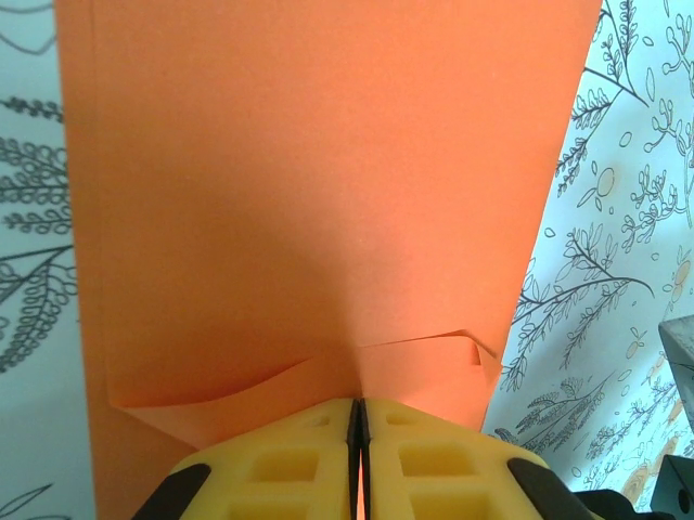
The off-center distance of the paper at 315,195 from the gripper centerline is 0.8 cm to the left.
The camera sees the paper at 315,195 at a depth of 7.3 cm.
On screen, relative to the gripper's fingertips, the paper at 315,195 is higher.
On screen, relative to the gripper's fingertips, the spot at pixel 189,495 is lower.
